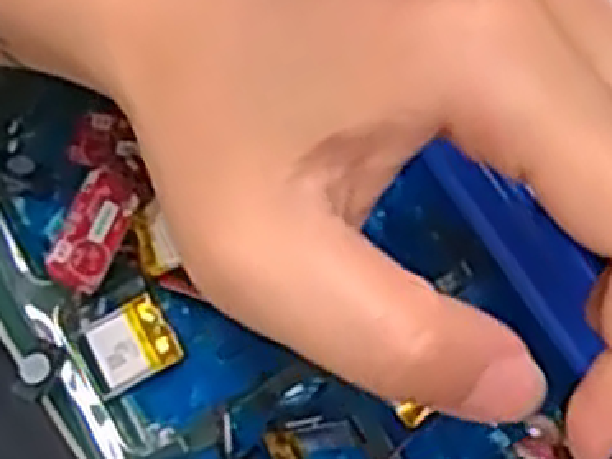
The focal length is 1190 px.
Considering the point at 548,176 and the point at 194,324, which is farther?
the point at 194,324

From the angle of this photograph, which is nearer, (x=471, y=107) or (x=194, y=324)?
(x=471, y=107)

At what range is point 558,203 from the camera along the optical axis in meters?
0.171

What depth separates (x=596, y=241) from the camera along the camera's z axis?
171mm

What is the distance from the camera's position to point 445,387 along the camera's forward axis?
0.182 meters

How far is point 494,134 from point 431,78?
0.040ft

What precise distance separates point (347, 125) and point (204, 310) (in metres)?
0.132

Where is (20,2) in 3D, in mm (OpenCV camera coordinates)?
(-53, -42, 228)

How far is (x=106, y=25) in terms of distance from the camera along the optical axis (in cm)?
21.9

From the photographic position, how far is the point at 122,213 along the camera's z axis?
29.8cm

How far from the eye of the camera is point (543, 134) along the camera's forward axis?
0.553ft

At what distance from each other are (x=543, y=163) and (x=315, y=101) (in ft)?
0.124

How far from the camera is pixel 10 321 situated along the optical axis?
0.986 ft

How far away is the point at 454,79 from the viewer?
0.171 metres

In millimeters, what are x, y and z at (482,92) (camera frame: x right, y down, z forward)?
(25, -20, 170)

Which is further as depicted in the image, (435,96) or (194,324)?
(194,324)

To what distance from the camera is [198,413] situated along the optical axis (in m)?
0.300

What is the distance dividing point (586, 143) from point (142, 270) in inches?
6.25

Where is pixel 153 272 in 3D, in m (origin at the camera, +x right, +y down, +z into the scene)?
(-0.038, 0.011, 0.302)

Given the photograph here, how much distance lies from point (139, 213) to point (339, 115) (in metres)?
0.125
